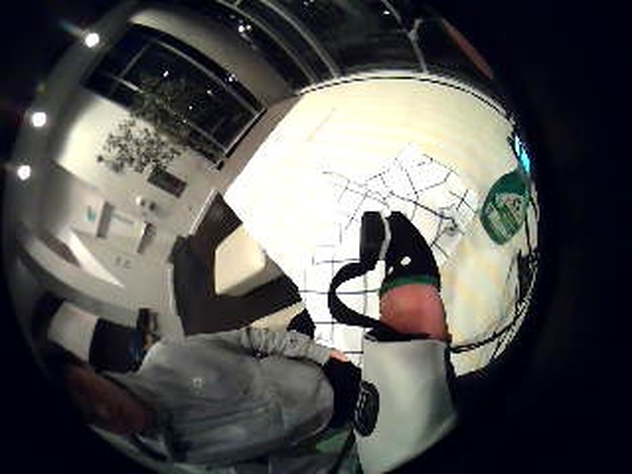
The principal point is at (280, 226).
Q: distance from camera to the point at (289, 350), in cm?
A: About 43.3cm.
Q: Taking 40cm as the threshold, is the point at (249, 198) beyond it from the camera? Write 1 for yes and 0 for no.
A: 1
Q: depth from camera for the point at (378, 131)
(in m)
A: Estimated at 0.361m.
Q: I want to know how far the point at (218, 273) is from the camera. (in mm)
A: 1162mm, roughly.
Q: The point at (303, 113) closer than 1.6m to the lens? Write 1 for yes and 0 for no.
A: 1
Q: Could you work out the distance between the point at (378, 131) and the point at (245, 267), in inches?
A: Approximately 38.8in.
